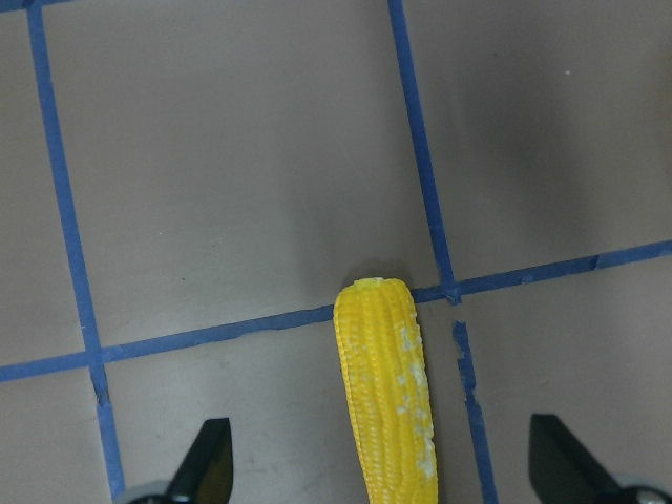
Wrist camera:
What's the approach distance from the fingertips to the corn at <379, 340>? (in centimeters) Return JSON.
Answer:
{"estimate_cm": 12}
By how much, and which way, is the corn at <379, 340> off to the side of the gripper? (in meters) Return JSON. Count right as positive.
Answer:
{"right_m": 0.01}
